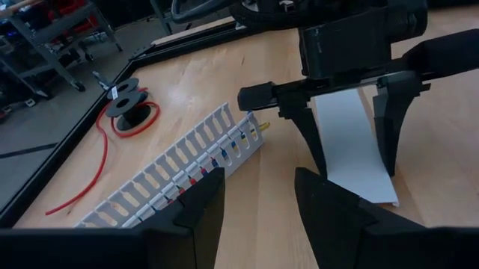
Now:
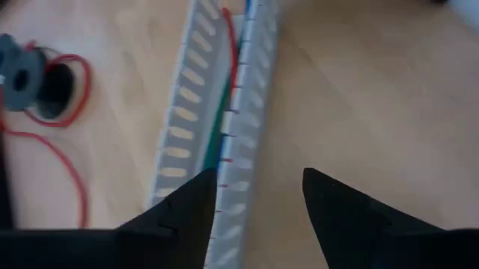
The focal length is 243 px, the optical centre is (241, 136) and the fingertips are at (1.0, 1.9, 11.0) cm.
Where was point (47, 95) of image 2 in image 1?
[127, 118]
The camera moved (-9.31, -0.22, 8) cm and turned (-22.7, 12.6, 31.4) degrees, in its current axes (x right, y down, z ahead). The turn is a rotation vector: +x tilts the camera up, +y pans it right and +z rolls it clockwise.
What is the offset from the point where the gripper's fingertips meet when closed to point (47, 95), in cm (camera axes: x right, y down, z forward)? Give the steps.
In image 1: (127, 118)
Lens distortion: small
With the camera's turn undone = (127, 118) rotated by (22.7, -12.6, -31.4) degrees = (26, 104)
Shift in x = 26 - 47 = -21 px
Pixels from centre = 26 - 241 = -215 px
Depth = (focal length * move right - pixels from centre * move ahead) / shift = (243 * (-9.31) - (-215) * 8) / (-21) = (-2262.33 - (-1720)) / (-21) = -542.33 / (-21) = 25.8 cm
Right of the camera: about -20.9 cm
Down from the camera: about -4.5 cm
From the fingertips = (right, down, depth) - fingertips = (-20.9, -4.5, 25.8) - (1.0, 1.9, 11.0) = (-21.9, -6.4, 14.8) cm
If I closed now, would that point be between the fingertips? no
